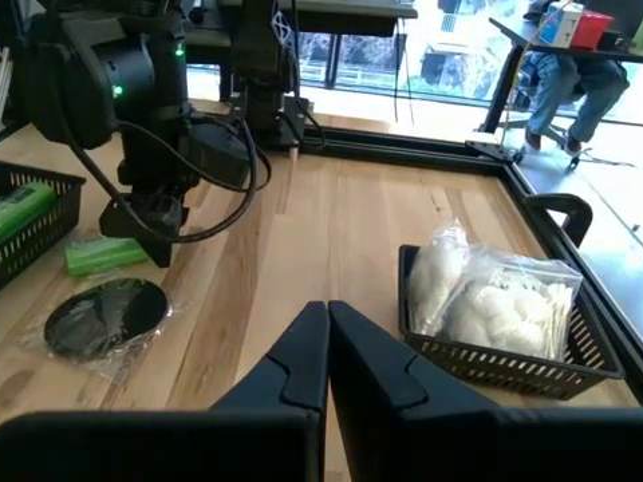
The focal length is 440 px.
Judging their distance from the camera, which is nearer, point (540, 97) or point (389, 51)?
point (540, 97)

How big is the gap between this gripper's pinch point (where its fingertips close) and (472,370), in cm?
26.6

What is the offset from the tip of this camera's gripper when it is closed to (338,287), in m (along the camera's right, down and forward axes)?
(0.013, 0.026, 0.319)

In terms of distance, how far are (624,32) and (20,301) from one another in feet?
8.704

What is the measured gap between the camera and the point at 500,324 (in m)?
0.343

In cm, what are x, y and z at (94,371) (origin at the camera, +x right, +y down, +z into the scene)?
(-17.0, 9.8, 31.3)

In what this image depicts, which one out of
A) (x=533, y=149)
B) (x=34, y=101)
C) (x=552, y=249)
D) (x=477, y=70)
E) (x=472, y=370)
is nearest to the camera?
(x=34, y=101)

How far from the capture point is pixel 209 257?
0.438 metres

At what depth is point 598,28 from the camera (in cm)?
201.4

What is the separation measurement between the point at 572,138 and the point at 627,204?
57.4 cm

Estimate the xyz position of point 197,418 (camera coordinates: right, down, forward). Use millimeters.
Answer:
(-10, 14, 34)

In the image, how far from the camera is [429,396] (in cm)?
6.2

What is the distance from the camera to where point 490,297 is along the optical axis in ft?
1.144

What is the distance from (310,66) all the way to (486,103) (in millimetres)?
1426

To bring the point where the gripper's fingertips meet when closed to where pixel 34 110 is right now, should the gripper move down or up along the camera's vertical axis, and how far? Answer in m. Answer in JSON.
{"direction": "up", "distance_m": 0.099}

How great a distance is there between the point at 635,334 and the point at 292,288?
30.3 centimetres

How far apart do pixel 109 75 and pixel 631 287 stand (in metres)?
2.273

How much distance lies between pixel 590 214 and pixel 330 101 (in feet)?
9.914

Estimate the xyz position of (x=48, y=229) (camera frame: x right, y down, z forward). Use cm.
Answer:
(-26.3, -1.1, 40.1)

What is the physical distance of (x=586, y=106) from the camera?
9.115ft

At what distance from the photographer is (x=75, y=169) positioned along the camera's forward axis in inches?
21.30

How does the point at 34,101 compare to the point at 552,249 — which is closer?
the point at 34,101

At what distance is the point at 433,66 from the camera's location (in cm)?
339.5

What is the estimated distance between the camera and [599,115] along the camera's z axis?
2781 millimetres

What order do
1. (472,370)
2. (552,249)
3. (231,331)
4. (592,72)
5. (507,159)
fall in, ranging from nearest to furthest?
(472,370) → (231,331) → (552,249) → (507,159) → (592,72)

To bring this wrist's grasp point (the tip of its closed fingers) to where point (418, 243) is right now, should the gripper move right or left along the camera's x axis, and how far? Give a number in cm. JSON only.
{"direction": "right", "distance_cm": 10.7}
